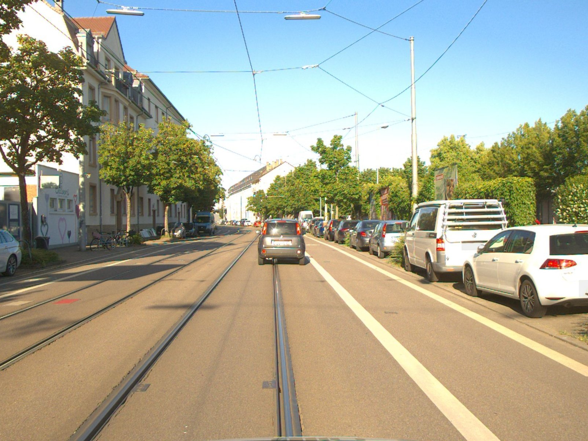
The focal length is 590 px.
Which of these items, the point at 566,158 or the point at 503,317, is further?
the point at 566,158

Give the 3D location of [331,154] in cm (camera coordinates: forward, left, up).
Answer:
(4738, -296, 500)

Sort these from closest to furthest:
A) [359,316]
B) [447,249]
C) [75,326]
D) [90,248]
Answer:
[75,326], [359,316], [447,249], [90,248]

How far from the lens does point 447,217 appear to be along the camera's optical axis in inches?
564

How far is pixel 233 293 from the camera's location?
12417mm

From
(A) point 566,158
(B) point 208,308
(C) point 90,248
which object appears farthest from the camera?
(A) point 566,158

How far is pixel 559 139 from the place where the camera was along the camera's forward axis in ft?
160

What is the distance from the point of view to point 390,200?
3887 cm

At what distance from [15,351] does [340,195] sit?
4088 cm

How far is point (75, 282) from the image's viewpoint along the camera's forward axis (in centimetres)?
1568

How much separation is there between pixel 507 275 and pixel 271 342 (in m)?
5.34

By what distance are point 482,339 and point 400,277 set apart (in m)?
8.57

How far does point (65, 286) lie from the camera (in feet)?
47.7

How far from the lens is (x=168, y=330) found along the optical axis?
8371 mm

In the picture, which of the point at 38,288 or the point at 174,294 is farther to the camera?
the point at 38,288

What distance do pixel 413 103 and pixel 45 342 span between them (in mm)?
26687

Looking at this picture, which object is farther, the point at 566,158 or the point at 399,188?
the point at 566,158

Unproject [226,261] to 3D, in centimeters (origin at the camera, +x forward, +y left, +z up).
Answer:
(2220, 252, -146)

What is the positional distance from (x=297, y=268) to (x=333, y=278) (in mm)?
3105

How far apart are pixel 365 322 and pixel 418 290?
15.8ft

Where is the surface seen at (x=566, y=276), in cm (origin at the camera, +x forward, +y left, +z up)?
(942, -431, -84)

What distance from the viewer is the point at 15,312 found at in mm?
10255

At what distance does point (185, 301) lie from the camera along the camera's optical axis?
11251 millimetres
